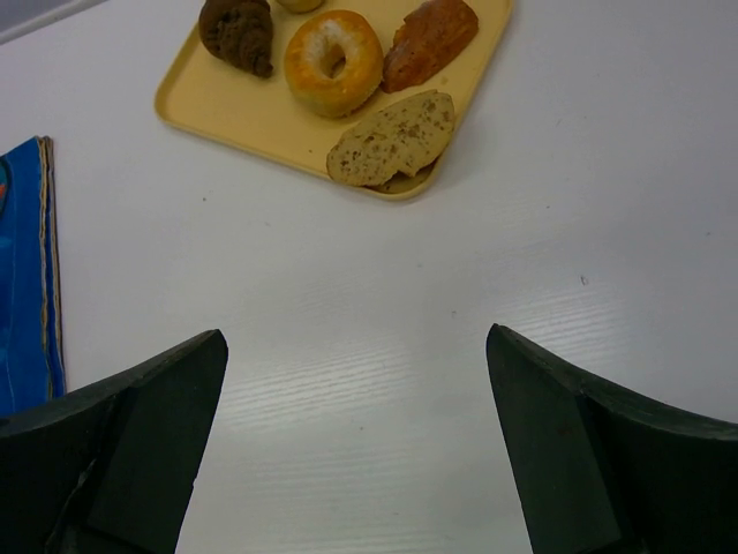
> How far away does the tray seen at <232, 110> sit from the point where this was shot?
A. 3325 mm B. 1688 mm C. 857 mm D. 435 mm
D
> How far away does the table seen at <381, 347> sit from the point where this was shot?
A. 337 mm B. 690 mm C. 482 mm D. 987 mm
A
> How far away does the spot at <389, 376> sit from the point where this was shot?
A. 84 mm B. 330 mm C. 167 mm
B
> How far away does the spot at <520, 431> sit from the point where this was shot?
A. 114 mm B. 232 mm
A
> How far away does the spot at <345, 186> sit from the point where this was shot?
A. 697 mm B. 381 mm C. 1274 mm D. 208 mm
B
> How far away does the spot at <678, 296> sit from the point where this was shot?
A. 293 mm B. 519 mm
A
